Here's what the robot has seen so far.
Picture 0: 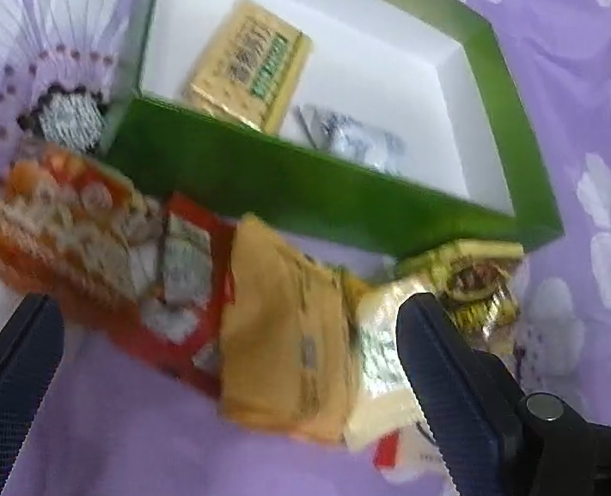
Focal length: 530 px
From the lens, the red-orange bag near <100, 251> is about 167 mm away.
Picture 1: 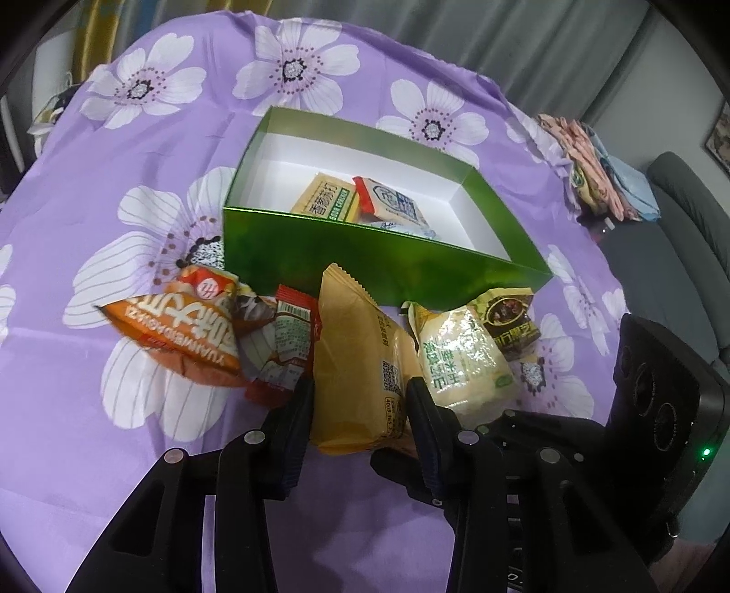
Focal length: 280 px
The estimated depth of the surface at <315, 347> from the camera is 124 mm.
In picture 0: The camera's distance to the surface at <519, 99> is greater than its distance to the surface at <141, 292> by 137 mm.
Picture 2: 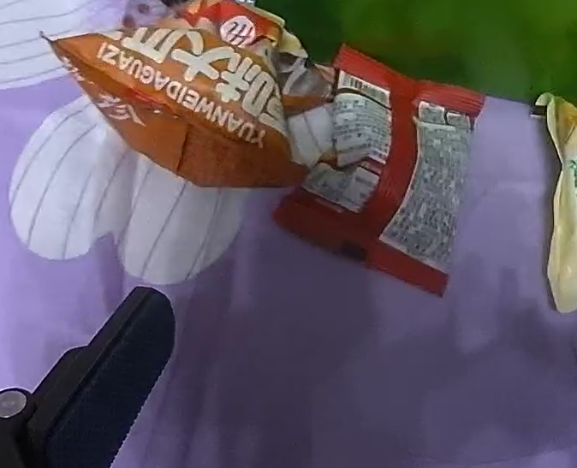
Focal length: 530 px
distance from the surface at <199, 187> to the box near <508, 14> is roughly 129 mm
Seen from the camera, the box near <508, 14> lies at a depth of 170 mm.
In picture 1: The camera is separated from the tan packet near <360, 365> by 113 mm.
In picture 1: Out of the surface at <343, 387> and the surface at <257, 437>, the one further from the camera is the surface at <343, 387>.
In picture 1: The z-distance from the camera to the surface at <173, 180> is 210 mm.
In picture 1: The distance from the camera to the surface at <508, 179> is 509 mm.
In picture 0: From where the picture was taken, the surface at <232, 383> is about 199 mm away.
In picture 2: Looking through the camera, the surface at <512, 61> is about 194 mm away.
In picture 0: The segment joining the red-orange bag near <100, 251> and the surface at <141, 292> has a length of 54 mm.
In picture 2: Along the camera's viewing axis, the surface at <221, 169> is 150 mm out.
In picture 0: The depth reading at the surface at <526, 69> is 553 mm.
